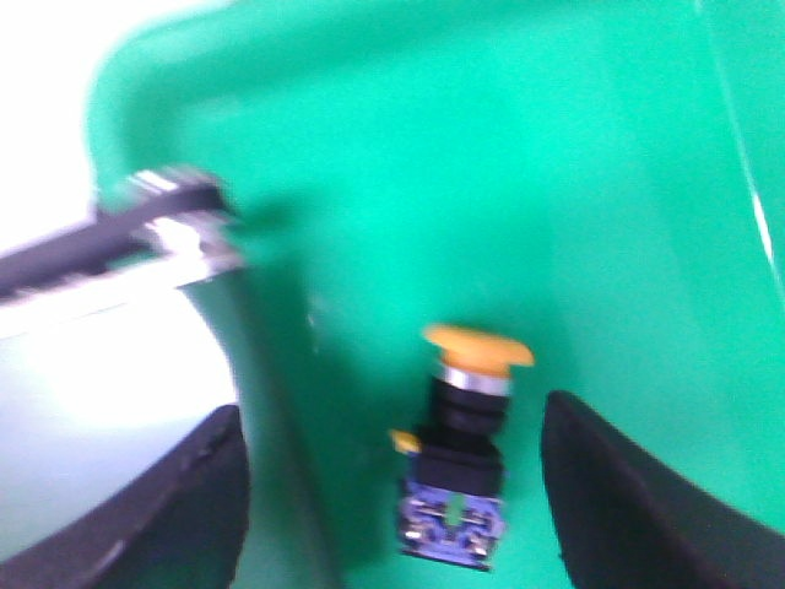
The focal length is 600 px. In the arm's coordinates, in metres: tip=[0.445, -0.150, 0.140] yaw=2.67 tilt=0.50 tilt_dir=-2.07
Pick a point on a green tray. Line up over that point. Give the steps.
Green tray: pixel (552, 174)
Spot straight below the gripper: (394, 406)
Gap right in the image ≈ 0.069 m
Gap up in the image ≈ 0.091 m
Image right, in the arm's axes = (cos(yaw), sin(yaw)) = (cos(2.67), sin(2.67)) = (-0.891, 0.454)
Image up, in the arm's axes = (-sin(yaw), cos(yaw)) = (-0.454, -0.891)
Move = gap right × image right + gap up × image up = 0.069 × (-0.891, 0.454) + 0.091 × (-0.454, -0.891) = (-0.103, -0.050) m
Goal = tip + move = (0.445, -0.150) + (-0.103, -0.050) = (0.342, -0.200) m
Distance to move = √((-0.103)² + (-0.050)²) = 0.114 m
Lined up before the move (within 0.02 m)? 0.114 ≥ 0.02, so no
